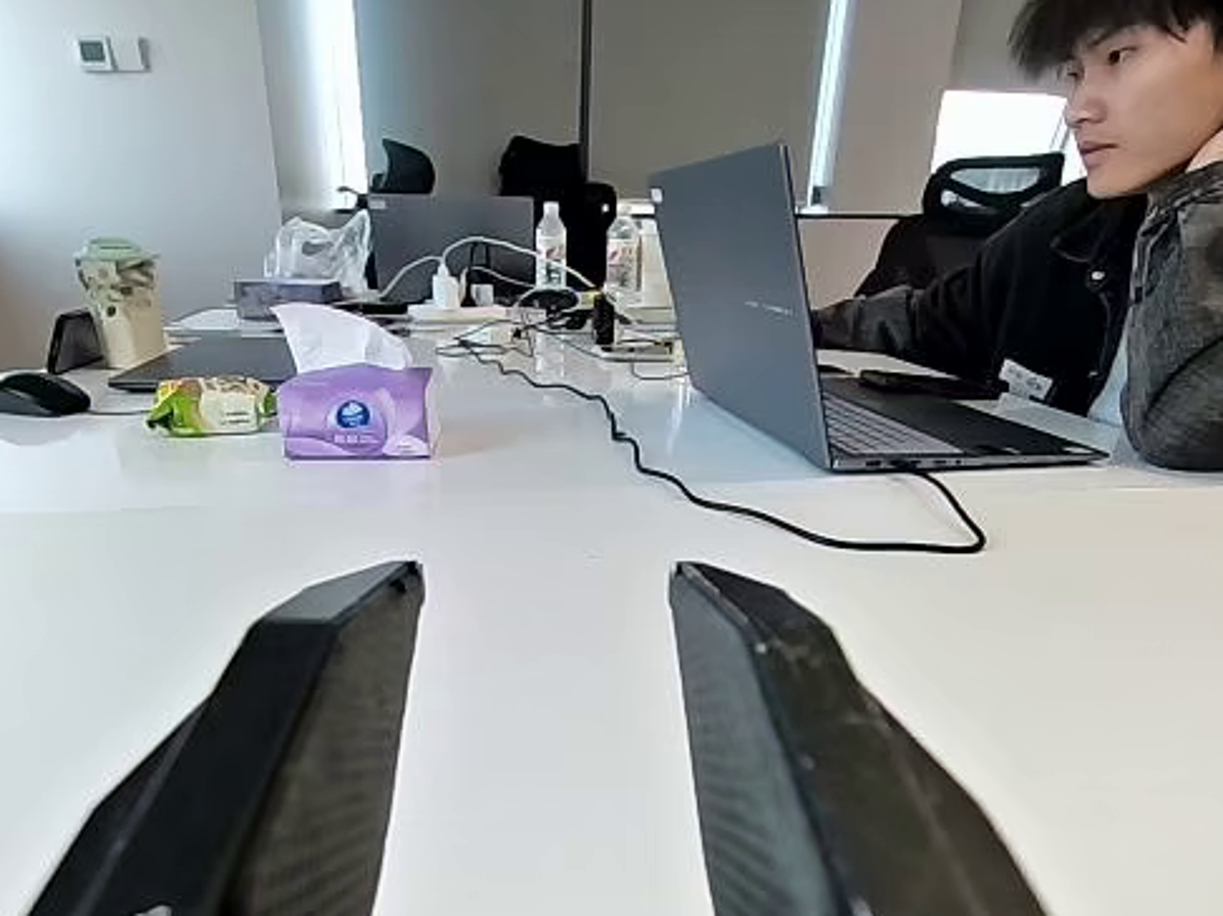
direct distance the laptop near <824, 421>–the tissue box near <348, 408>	39.6 cm
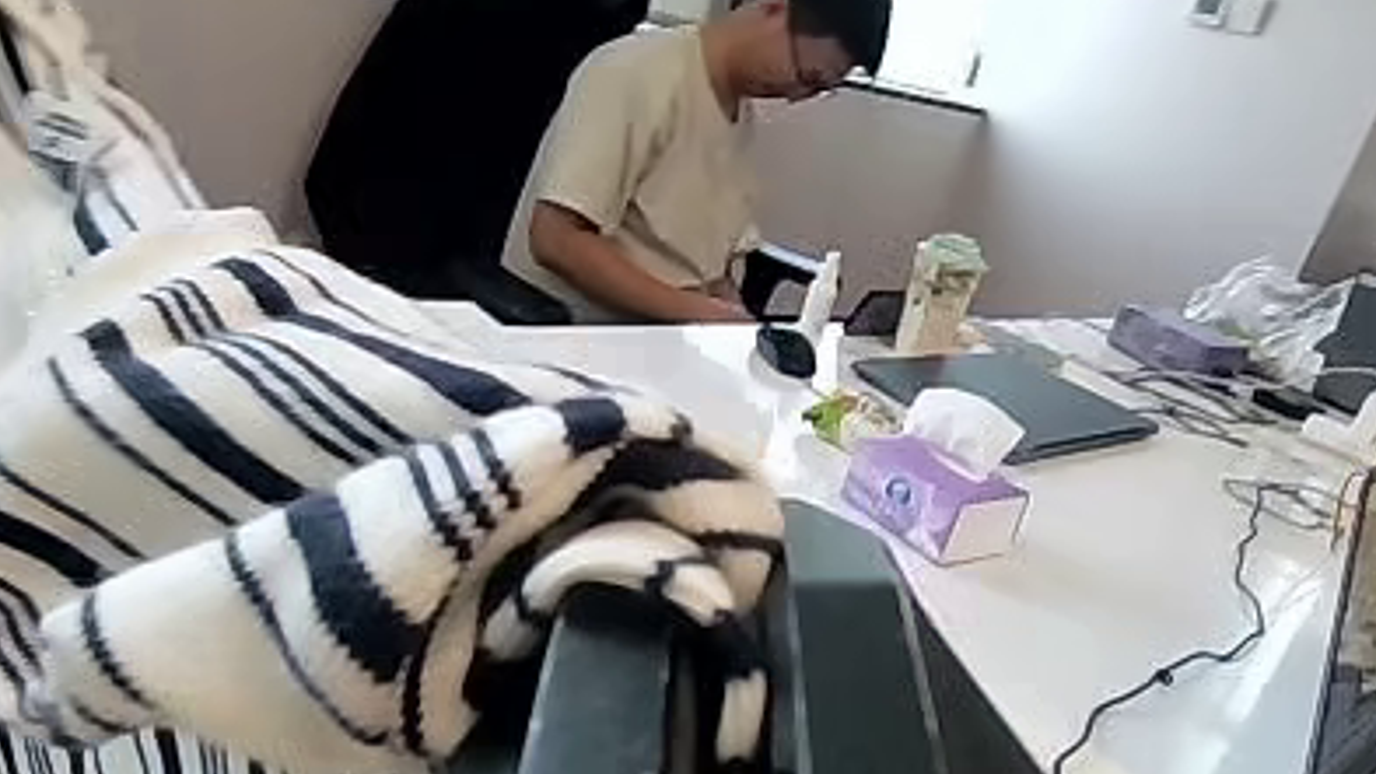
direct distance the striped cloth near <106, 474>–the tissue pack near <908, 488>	84.8 cm
